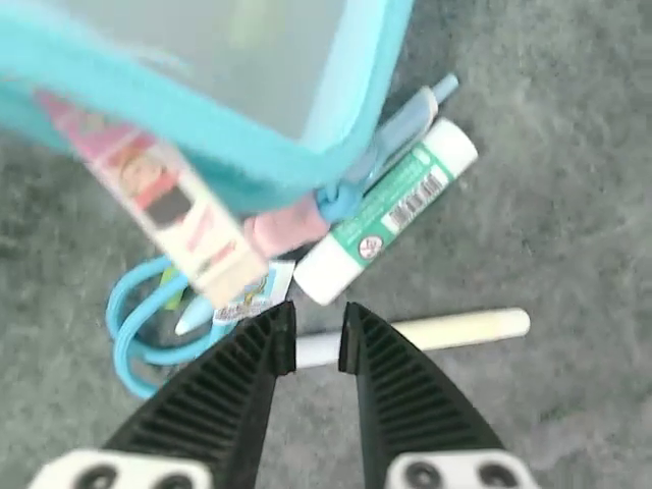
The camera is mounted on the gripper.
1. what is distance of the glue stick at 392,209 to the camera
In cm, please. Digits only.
16.9
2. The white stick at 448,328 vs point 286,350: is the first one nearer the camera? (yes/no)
No
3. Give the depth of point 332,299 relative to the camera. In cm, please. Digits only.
18.2
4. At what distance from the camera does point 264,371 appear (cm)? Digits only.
10.5
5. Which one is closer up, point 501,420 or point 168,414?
point 168,414
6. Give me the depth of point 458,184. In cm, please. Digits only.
18.6
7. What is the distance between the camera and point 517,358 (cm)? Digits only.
20.4
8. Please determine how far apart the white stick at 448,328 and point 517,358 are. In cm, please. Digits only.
3.6
